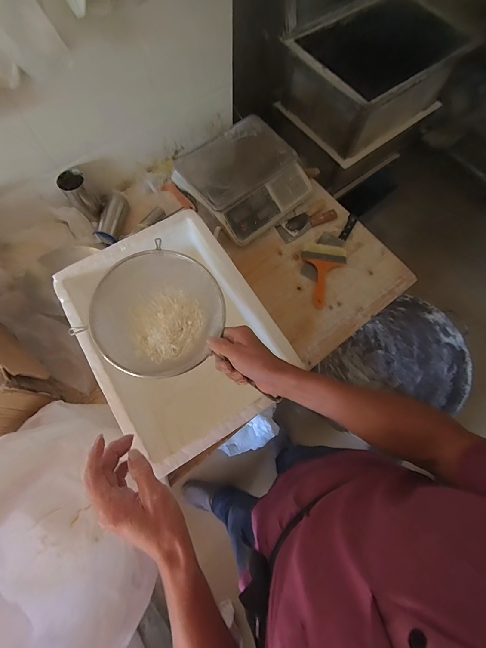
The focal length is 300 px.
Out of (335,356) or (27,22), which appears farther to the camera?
(335,356)

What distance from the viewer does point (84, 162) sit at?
0.855 m

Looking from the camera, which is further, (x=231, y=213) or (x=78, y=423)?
(x=231, y=213)

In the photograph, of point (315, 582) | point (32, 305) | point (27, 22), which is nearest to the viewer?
point (315, 582)

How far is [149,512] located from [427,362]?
1222 mm

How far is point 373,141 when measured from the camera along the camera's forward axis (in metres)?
1.286

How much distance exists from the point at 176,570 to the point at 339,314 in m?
0.725

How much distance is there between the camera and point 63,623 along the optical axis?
0.463 m

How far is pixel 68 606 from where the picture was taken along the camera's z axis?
1.582 ft

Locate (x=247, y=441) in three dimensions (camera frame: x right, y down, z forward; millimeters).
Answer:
(19, 493, 1262)

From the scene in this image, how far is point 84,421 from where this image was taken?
629mm

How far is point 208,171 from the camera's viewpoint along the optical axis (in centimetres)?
95.1

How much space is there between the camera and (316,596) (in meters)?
0.274

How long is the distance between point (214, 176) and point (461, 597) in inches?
40.51

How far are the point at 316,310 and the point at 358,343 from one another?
46.8cm

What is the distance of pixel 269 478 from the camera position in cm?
133.1

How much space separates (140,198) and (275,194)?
43.9 centimetres

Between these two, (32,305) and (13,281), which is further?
(13,281)

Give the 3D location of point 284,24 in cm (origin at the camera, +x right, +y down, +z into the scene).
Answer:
(15.7, -112.1, 112.6)

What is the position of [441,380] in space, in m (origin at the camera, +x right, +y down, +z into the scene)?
(0.770, 0.220, 1.168)

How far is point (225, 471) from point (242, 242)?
3.302ft

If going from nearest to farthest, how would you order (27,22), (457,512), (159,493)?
(457,512), (159,493), (27,22)

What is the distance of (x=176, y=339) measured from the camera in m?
0.537
